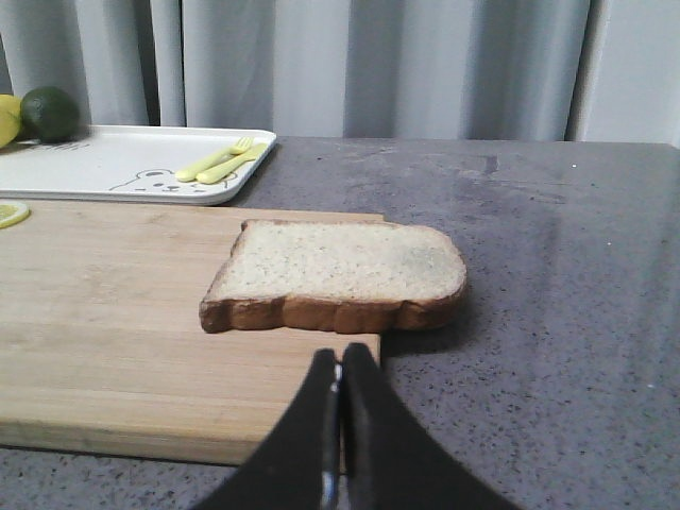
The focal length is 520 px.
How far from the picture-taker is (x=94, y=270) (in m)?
0.326

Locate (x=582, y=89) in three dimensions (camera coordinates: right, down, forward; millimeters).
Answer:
(330, -205, 707)

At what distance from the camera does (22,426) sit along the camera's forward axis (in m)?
0.212

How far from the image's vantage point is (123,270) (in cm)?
32.6

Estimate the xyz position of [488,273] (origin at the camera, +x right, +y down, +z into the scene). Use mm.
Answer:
(104, 21, 359)

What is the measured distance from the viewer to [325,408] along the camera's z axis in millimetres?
86

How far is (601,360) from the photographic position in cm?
27.1

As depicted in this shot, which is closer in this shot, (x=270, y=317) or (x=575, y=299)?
(x=270, y=317)

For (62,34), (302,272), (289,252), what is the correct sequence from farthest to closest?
(62,34) > (289,252) > (302,272)

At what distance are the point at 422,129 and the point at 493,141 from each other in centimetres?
10.1

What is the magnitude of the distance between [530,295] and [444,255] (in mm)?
68

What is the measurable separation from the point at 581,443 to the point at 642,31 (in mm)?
611

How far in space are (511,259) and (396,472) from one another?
33.4 cm

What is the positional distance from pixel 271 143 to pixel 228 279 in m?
0.383

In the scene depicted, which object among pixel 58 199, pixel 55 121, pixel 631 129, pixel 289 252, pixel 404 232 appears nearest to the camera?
pixel 289 252

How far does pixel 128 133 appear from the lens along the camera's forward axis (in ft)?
2.314

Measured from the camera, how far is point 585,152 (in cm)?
65.7

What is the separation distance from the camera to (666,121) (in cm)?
68.6

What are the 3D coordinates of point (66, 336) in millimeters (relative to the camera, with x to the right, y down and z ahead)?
(-134, 46, 262)

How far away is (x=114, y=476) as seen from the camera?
0.206 metres

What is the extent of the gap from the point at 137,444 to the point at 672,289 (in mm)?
325

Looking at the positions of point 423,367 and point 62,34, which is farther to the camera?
point 62,34

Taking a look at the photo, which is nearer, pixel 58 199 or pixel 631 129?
pixel 58 199
